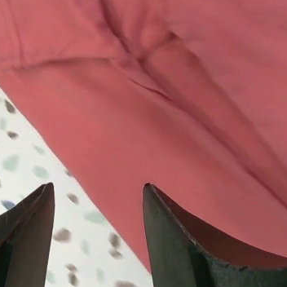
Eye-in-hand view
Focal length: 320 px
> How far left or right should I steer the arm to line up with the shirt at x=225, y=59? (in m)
0.081 m to the right or so.
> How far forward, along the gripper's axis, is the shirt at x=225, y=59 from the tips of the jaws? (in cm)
Looks like 9.6 cm.
